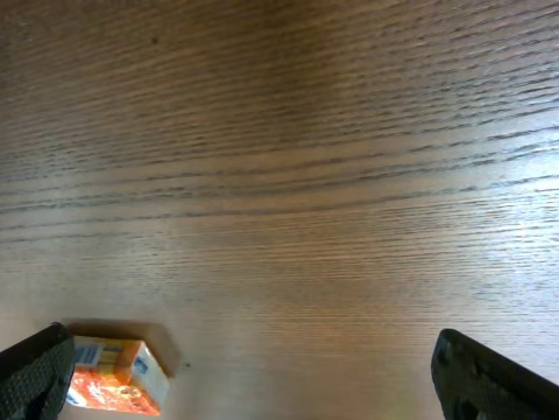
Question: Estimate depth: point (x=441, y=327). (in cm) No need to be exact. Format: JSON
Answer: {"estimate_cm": 18}

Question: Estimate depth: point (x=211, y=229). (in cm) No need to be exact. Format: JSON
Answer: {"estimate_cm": 17}

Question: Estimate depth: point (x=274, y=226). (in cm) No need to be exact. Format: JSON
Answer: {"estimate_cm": 16}

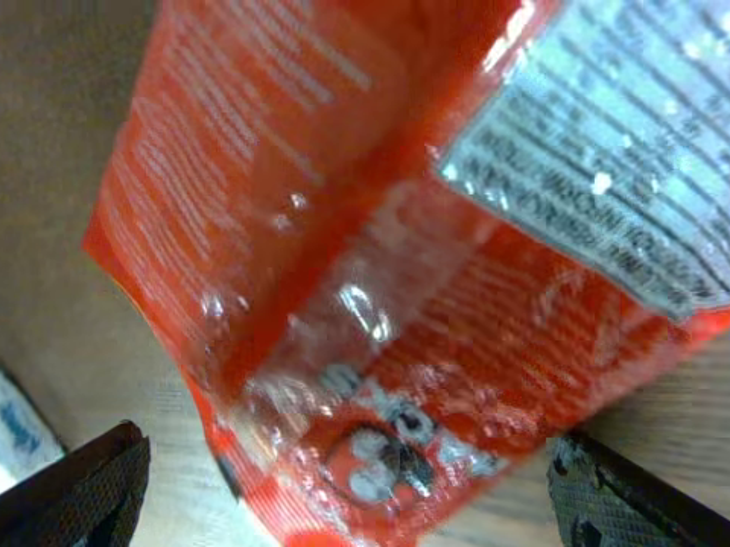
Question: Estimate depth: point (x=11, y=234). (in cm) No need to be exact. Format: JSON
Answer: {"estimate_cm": 17}

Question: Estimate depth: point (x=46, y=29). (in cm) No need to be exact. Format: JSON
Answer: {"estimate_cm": 13}

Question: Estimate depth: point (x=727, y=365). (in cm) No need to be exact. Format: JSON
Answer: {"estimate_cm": 8}

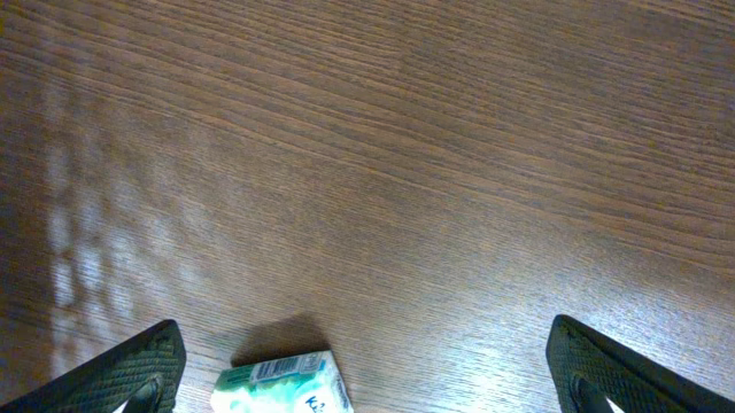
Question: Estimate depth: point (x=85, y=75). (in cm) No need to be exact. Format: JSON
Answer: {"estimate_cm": 20}

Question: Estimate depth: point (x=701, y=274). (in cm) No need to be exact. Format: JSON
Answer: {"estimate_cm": 20}

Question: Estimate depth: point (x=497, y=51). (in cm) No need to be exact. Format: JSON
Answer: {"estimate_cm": 17}

